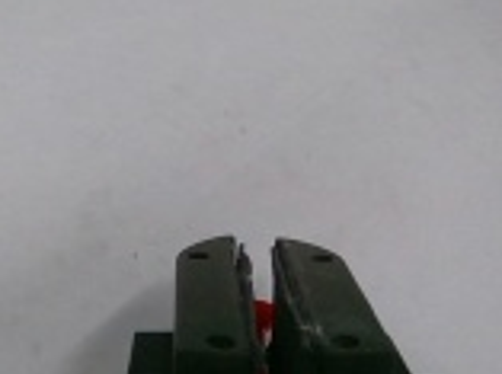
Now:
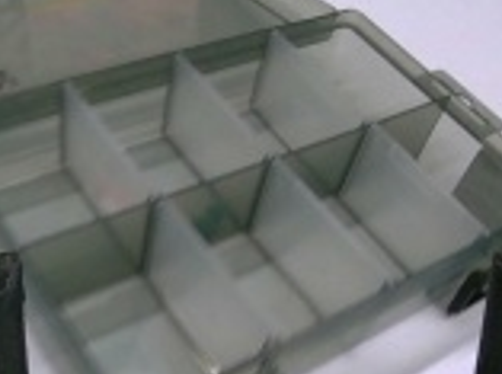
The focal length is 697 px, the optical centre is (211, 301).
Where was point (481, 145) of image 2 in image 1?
out of view
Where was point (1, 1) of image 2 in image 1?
out of view
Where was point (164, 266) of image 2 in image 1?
out of view
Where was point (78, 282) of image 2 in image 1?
out of view
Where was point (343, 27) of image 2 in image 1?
out of view
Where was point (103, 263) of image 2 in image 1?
out of view
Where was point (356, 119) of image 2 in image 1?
out of view
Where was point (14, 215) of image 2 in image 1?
out of view
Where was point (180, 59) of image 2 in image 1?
out of view
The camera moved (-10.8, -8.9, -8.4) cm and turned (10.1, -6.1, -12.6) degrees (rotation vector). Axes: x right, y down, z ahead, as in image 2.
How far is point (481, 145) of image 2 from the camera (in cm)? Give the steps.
In image 1: out of view, so can't triangulate
Depth by eye ~ 28.3 cm
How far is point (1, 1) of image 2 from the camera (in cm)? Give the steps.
In image 1: out of view, so can't triangulate
Depth by eye ~ 32.6 cm
